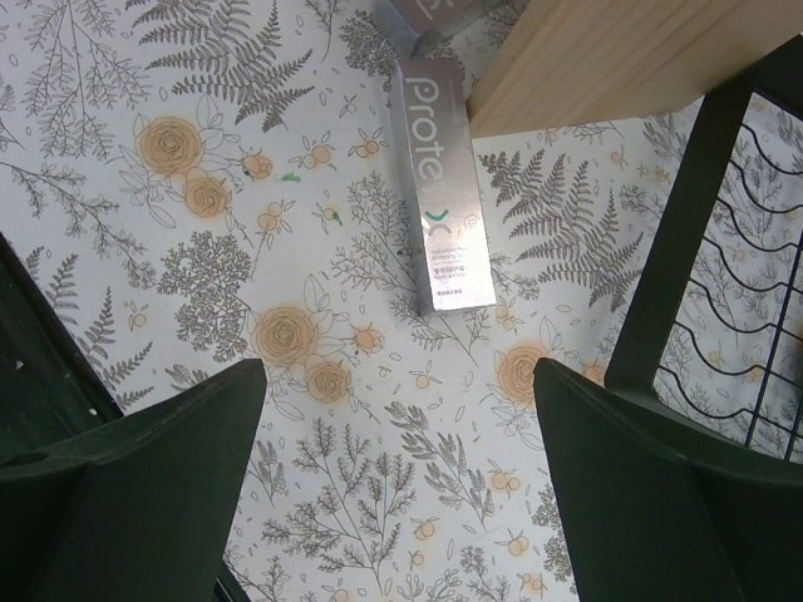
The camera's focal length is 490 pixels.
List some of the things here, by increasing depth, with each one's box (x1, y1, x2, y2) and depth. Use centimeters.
wooden block: [468, 0, 803, 137], 27.8 cm
silver Protex box: [391, 59, 496, 315], 32.0 cm
black wire basket: [606, 36, 803, 462], 39.0 cm

